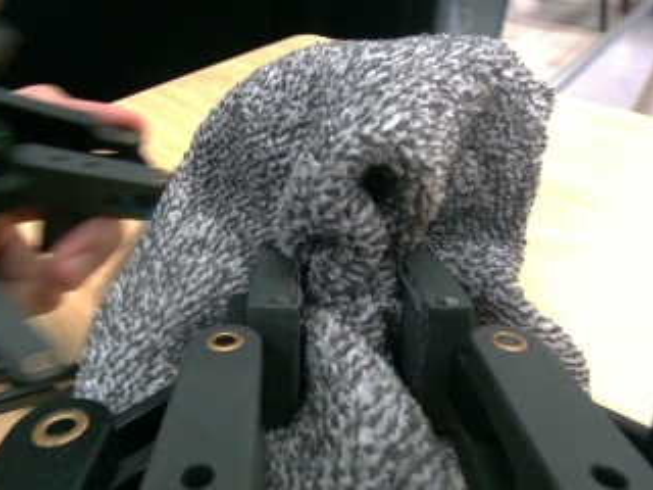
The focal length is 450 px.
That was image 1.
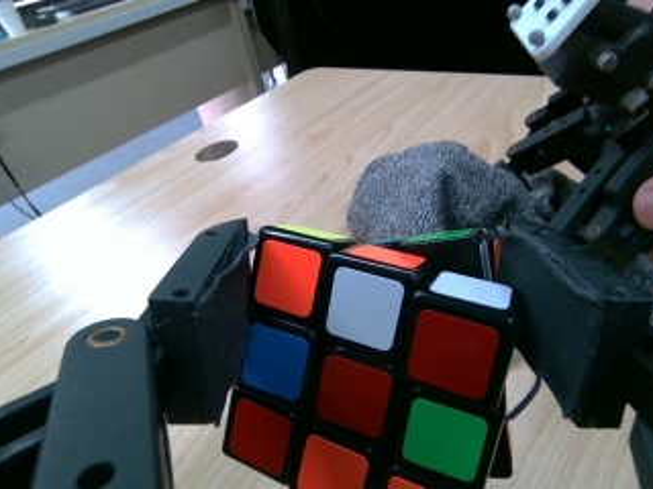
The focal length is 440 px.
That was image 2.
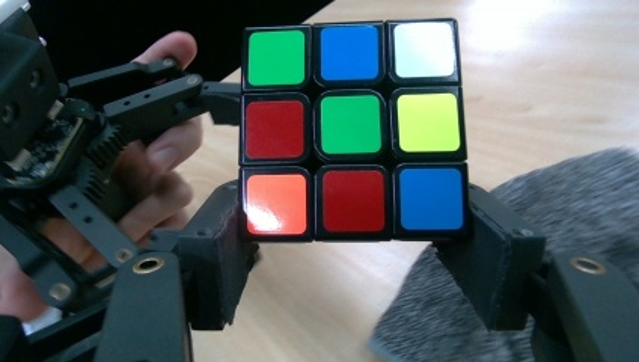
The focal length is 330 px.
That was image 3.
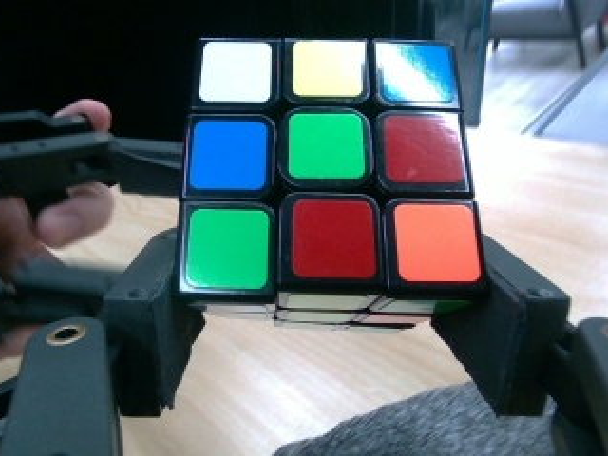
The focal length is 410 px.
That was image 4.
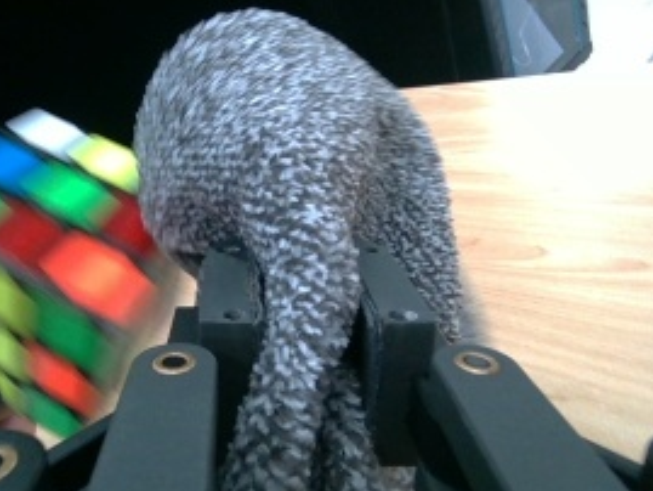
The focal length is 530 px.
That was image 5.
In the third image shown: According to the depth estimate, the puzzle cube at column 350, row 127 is 8.5 centimetres from the camera.
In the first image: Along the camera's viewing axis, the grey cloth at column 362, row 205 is 8.0 centimetres out.
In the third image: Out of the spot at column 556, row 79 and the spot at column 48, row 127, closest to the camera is the spot at column 48, row 127.
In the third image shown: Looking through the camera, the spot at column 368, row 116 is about 8.5 centimetres away.
